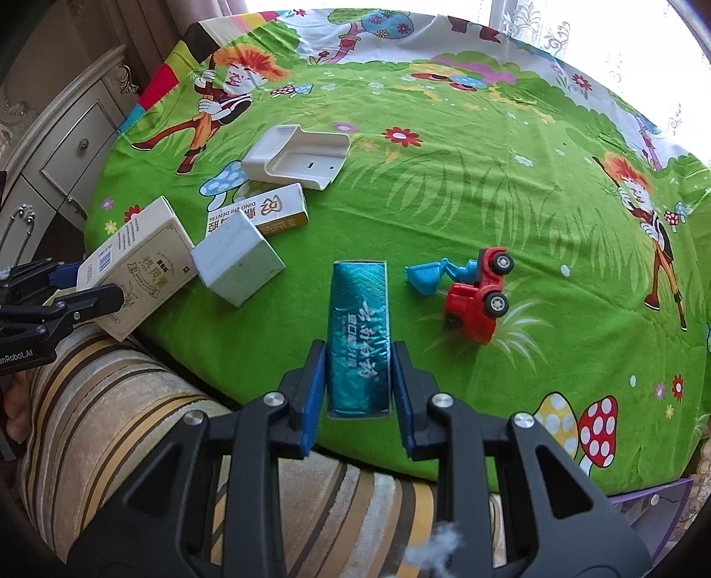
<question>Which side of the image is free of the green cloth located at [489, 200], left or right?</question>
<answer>left</answer>
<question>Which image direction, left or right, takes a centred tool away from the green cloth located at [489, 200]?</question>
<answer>left</answer>
